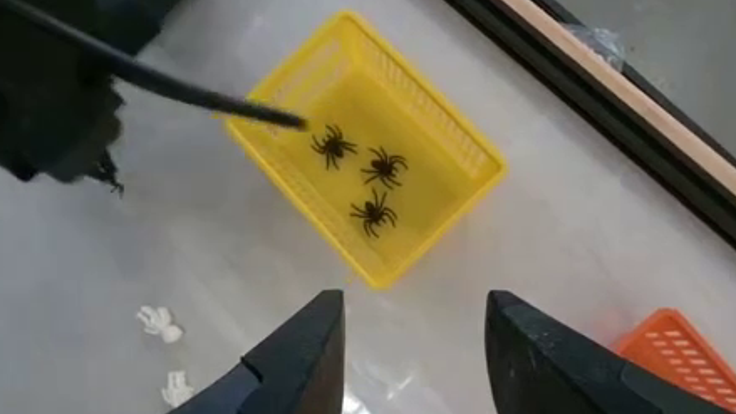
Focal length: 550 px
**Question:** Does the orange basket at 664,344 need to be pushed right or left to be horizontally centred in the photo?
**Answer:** left

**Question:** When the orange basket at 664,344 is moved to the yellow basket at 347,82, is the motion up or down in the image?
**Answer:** up

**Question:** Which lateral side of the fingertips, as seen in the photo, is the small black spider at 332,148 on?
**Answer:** left

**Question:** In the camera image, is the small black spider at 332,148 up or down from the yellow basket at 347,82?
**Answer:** down

